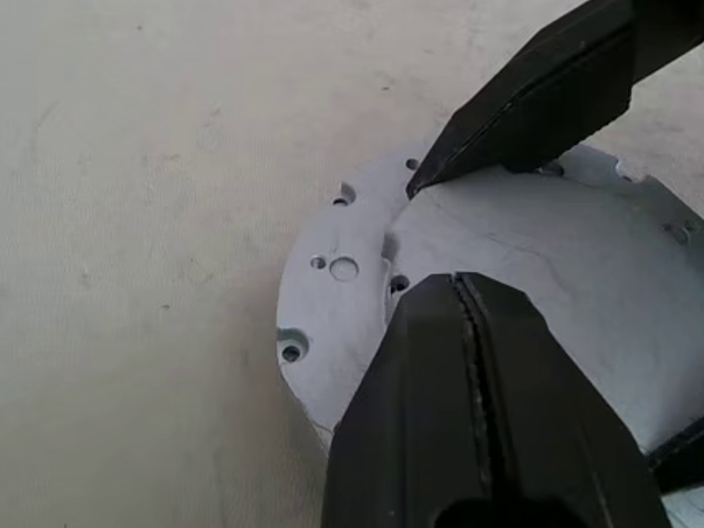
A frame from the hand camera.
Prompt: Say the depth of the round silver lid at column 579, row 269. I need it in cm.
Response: 11.8 cm.

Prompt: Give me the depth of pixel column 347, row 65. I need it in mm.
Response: 199 mm.

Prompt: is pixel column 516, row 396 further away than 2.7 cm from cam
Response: Yep.

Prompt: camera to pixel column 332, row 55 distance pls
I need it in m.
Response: 0.201 m.

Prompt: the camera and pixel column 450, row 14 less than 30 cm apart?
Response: Yep.

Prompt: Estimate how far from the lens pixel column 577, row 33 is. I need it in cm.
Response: 11.5 cm.

